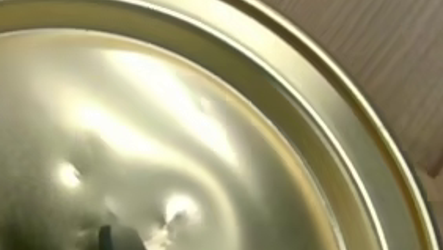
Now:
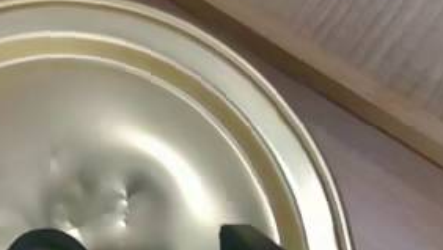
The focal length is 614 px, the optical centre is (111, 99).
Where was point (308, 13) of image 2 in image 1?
hidden
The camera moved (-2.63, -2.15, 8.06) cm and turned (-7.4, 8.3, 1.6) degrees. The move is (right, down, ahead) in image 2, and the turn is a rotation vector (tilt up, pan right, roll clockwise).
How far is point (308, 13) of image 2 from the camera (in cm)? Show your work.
Same point in image 1: hidden, so can't triangulate
Estimated depth ≈ 23.8 cm
